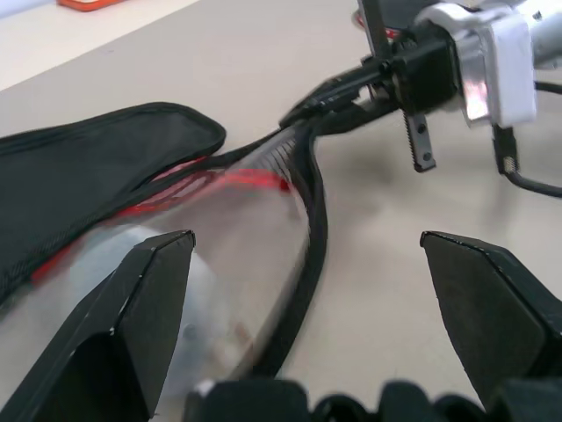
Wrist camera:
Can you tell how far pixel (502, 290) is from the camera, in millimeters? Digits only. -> 68
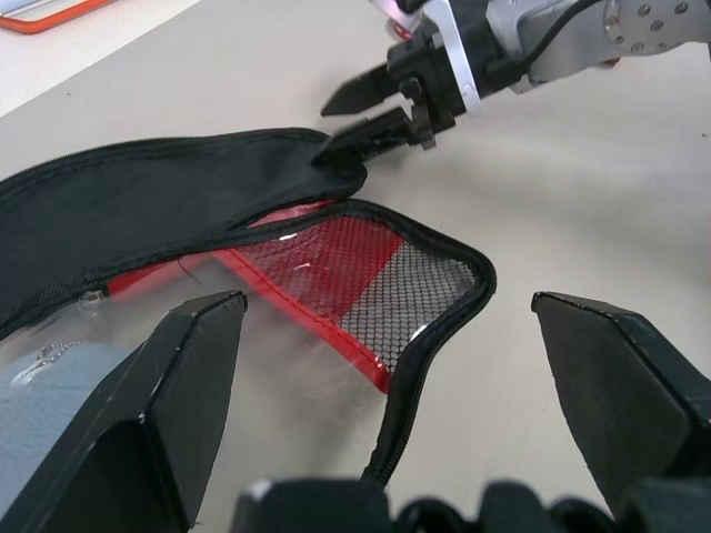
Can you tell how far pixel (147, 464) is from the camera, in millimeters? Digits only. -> 62
